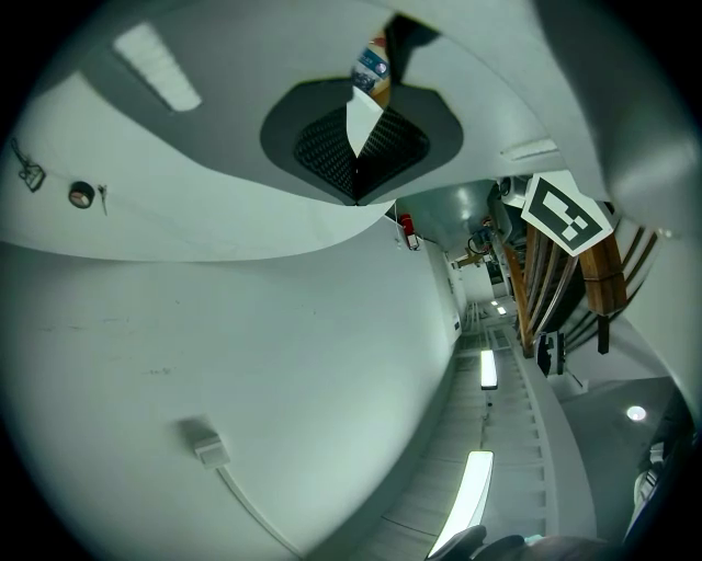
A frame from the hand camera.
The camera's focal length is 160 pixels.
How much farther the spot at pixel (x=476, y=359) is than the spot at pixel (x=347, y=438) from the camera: 189.3 cm.
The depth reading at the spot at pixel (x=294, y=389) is 53.8 cm.
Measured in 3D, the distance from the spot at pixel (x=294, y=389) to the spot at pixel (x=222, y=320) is 35.5 cm.
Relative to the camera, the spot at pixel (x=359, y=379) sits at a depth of 79.2 cm.
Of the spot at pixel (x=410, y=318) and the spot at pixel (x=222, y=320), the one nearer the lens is the spot at pixel (x=222, y=320).
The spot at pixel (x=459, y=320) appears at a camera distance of 313.6 cm.
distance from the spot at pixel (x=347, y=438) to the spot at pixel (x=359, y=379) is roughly 29.8 cm
